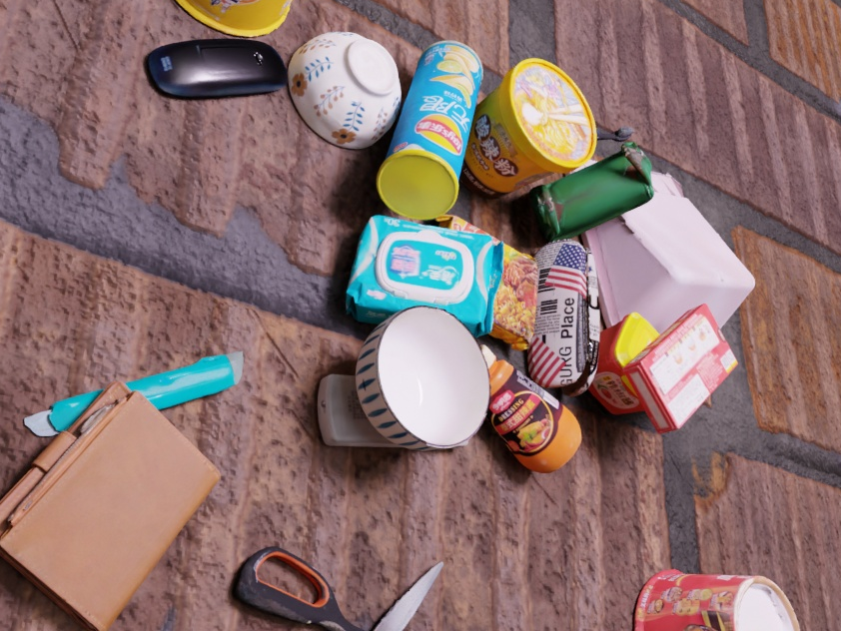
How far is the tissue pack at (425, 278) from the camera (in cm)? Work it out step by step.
Edge pixels: (352, 265), (497, 291)
True span parallel to the image plane ≈ 13.0 cm
Apparent span = √((497 − 352)² + (291 − 265)²) = 147 px
Focal length ≈ 920 px
Distance = focal length × true span / apparent span = 920 × 13.0 / 147 = 81.4 cm
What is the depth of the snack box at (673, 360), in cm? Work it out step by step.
Edge pixels: (642, 406), (722, 335)
True span parallel to the image plane ≈ 10.8 cm
Apparent span = √((722 − 642)² + (406 − 335)²) = 107 px
Distance = focal length × true span / apparent span = 920 × 10.8 / 107 = 92.9 cm
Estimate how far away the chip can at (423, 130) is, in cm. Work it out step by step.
Edge pixels: (468, 46), (406, 218)
True span parallel to the image plane ≈ 17.2 cm
Apparent span = √((468 − 406)² + (218 − 46)²) = 183 px
Distance = focal length × true span / apparent span = 920 × 17.2 / 183 = 86.5 cm
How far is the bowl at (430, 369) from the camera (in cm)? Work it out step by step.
Edge pixels: (422, 306), (422, 450)
True span parallel to the image plane ≈ 11.8 cm
Apparent span = 450 − 306 = 144 px
Distance = focal length × true span / apparent span = 920 × 11.8 / 144 = 75.4 cm
